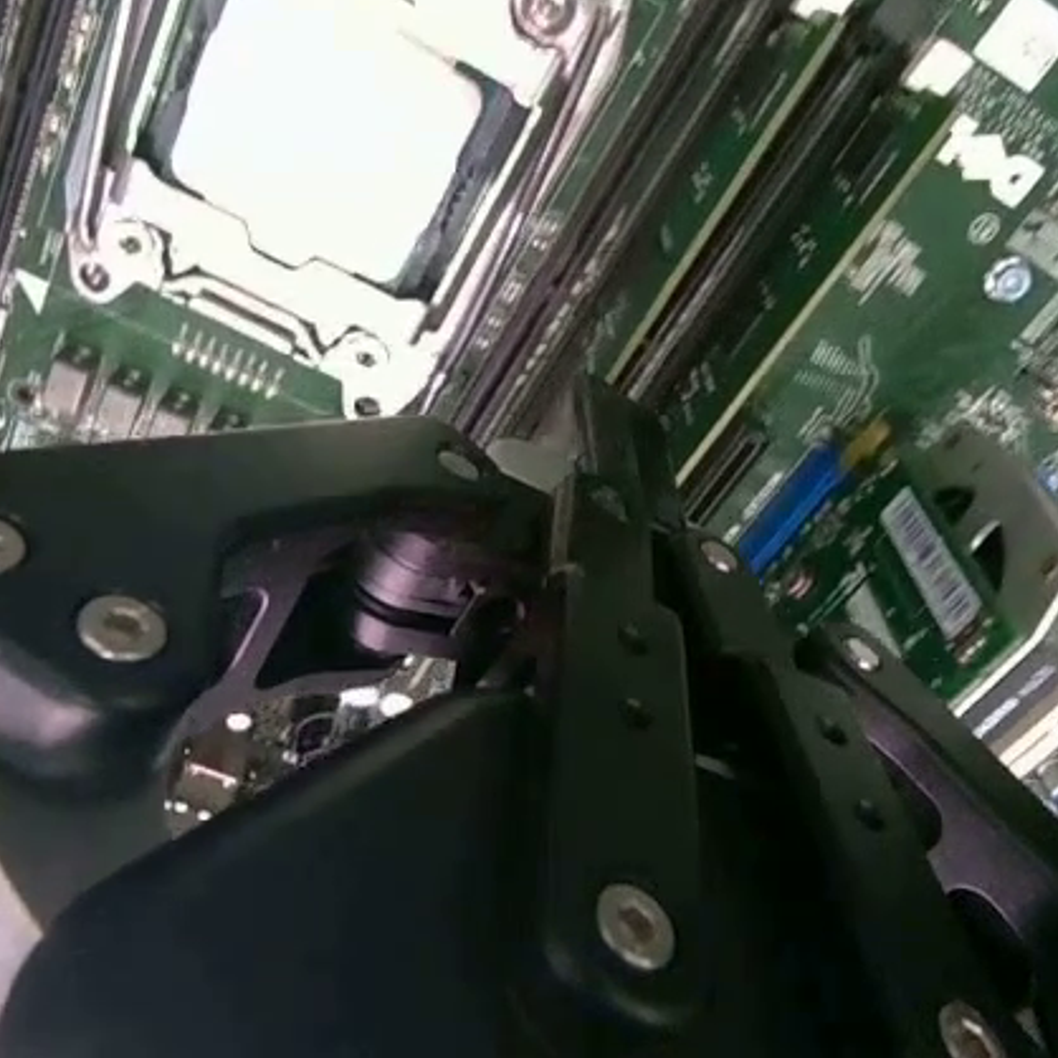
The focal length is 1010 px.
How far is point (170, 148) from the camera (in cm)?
16.9
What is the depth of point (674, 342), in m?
0.189
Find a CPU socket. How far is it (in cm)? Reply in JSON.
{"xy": [348, 84], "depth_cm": 16.2}
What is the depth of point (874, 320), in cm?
19.0
